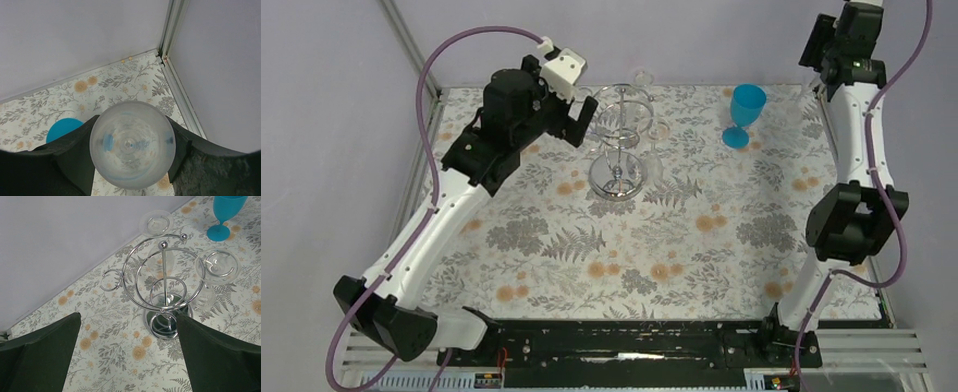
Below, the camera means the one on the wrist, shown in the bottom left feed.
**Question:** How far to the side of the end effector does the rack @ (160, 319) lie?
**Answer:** Right: 9.1 cm.

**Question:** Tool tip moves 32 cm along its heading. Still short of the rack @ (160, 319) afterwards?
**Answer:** No.

